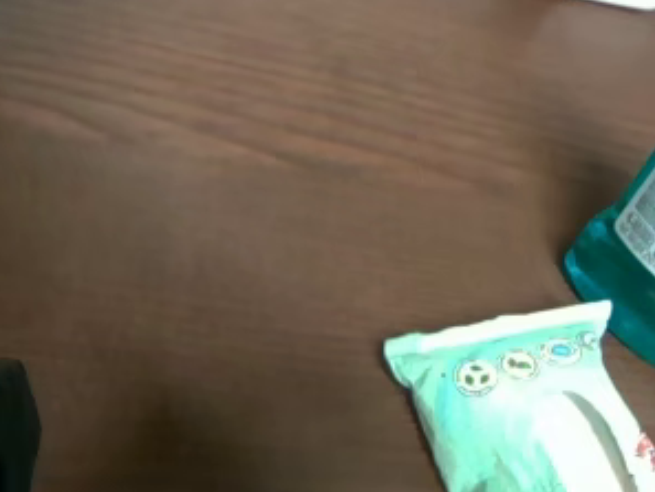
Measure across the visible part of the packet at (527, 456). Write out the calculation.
Physical size ≈ 6.1 cm
Endpoints: (448, 490), (629, 413)
Size in the image = √((629 - 448)² + (490 - 413)²) = 197 px
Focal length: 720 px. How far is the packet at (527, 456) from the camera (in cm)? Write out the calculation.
Depth = focal length × physical size / size in the image = 720 × 6.1 / 197 = 22.3 cm
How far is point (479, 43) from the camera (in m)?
0.42
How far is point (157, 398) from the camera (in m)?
0.22
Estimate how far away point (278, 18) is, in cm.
37.5
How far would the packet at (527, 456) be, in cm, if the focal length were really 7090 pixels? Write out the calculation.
Depth = focal length × physical size / size in the image = 7090 × 6.1 / 197 = 219.5 cm
